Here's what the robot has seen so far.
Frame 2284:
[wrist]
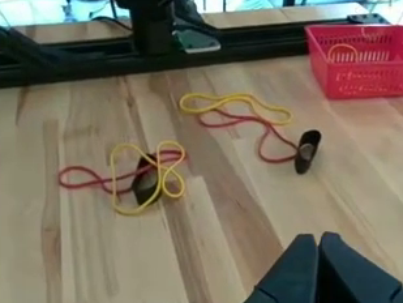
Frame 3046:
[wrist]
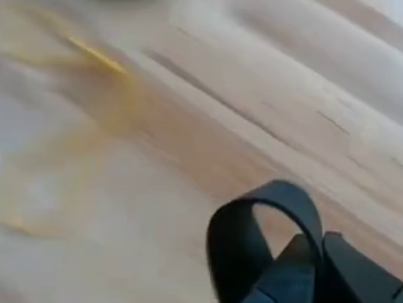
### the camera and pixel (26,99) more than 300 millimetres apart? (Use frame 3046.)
no

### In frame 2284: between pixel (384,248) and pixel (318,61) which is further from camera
pixel (318,61)

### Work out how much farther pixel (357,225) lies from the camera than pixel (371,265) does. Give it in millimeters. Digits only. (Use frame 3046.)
112

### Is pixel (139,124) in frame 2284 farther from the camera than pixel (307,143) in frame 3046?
yes

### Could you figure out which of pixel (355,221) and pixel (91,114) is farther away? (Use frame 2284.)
pixel (91,114)

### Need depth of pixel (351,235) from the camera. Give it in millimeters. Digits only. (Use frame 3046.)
187

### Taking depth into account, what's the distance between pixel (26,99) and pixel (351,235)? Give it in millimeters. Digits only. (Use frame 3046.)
169

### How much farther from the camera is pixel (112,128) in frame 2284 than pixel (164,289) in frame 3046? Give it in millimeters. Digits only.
316

